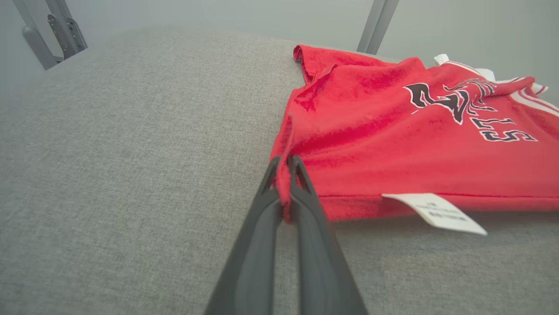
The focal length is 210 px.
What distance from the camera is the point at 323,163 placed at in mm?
158

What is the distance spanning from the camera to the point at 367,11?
60.4cm

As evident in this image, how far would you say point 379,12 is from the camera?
60.6cm

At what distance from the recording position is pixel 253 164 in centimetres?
17.0

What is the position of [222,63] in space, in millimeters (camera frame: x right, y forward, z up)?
(-73, 274, 113)

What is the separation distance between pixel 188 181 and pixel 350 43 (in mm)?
692

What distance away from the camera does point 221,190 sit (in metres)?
0.154

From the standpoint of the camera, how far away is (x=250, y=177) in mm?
162

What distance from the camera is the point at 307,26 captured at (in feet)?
2.115

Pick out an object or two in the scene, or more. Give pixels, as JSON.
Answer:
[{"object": "white care label", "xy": [434, 212]}]

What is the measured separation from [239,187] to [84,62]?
28.0 centimetres

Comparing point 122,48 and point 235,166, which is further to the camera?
point 122,48

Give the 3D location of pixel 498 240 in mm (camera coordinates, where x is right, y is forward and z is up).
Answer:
(162, 149, -67)

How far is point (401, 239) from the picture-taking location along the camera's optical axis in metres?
0.145

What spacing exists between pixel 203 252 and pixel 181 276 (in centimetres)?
1.7

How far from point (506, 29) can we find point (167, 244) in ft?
3.183

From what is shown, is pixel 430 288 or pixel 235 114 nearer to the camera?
pixel 430 288

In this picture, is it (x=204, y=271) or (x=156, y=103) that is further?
(x=156, y=103)
